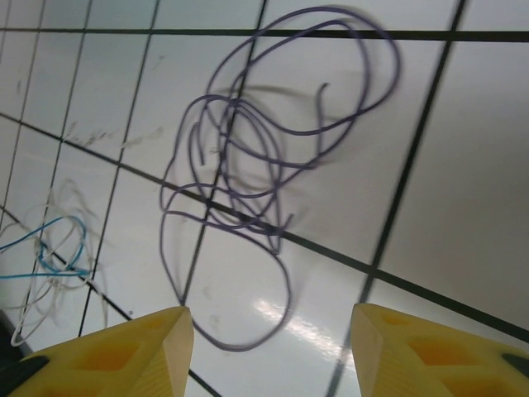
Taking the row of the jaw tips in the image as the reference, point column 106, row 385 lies below it.
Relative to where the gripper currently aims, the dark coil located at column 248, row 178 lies 1.1 centimeters left and 0.4 centimeters up.
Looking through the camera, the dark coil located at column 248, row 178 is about 17.9 centimeters away.
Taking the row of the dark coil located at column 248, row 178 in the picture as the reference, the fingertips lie below it.
